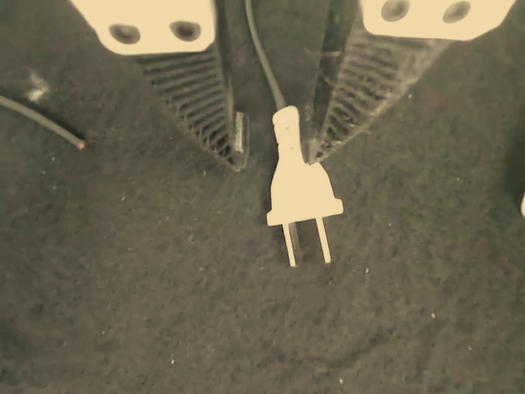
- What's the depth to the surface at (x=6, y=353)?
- Roughly 13.3 centimetres from the viewpoint.
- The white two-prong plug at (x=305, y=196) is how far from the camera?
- Close to 12.3 centimetres.
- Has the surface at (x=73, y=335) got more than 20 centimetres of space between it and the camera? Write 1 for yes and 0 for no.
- 0
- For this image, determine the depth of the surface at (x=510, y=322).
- That's 12.3 centimetres.
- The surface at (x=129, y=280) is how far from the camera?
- Looks like 13.3 centimetres.
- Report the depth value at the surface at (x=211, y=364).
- Roughly 12.8 centimetres from the viewpoint.
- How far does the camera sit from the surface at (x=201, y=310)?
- Approximately 13.0 centimetres.
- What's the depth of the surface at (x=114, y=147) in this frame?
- Roughly 13.8 centimetres from the viewpoint.
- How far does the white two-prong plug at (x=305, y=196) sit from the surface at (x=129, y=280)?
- approx 6.9 centimetres
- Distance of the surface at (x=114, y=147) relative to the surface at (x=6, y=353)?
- It's about 8.3 centimetres.
